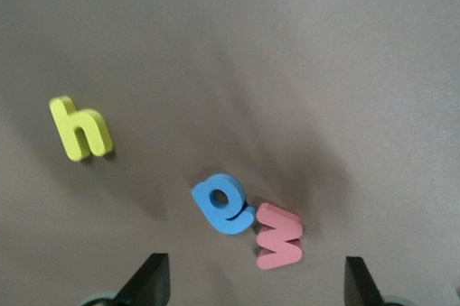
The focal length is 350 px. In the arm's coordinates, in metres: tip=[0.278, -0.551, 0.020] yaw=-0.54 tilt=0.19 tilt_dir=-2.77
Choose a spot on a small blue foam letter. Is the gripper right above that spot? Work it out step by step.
Small blue foam letter: pixel (231, 216)
Spot straight below the gripper: (265, 251)
Error right in the image ≈ -0.017 m
Error up in the image ≈ 0.020 m
Image right, in the arm's axes = (cos(yaw), sin(yaw)) = (cos(-0.54), sin(-0.54)) = (0.858, -0.514)
Image up, in the arm's axes = (-sin(yaw), cos(yaw)) = (0.514, 0.858)
Move = error right · image right + error up · image up = -0.017 · (0.858, -0.514) + 0.020 · (0.514, 0.858) = (-0.004, 0.026) m
Goal = tip + move = (0.278, -0.551) + (-0.004, 0.026) = (0.274, -0.525) m
Distance to move = √((-0.004)² + 0.026²) = 0.026 m
Lined up (within 0.02 m)? 0.026 ≥ 0.02, so no
